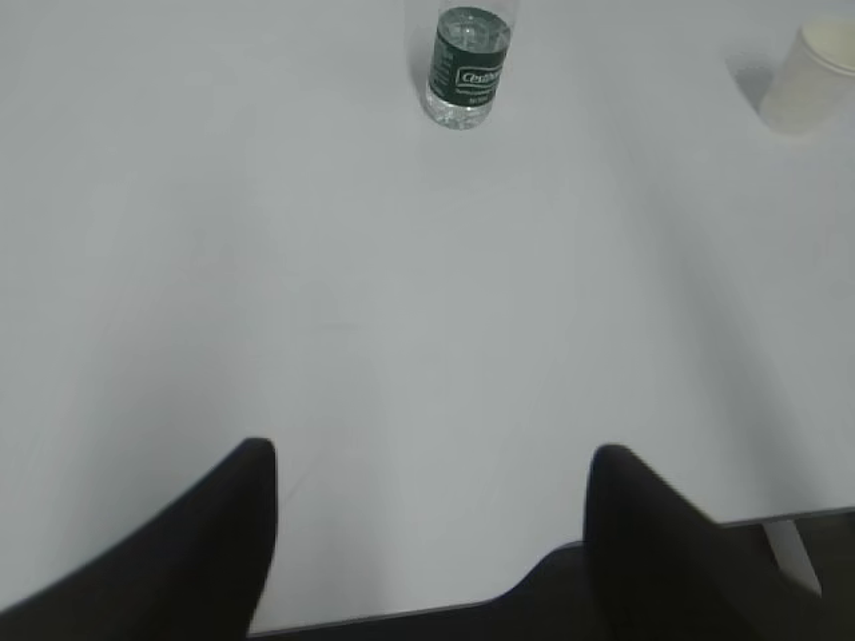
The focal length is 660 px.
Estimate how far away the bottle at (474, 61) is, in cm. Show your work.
True size ≈ 5.4 cm
Opposite edges: (435, 53), (501, 68)
Size in pixels = sqrt((501 - 435)^2 + (68 - 53)^2) = 68 px
Depth = focal length * true size / size in pixels = 660 * 5.4 / 68 = 52.4 cm
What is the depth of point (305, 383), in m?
0.412
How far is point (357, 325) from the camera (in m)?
0.441
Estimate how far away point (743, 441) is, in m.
0.426
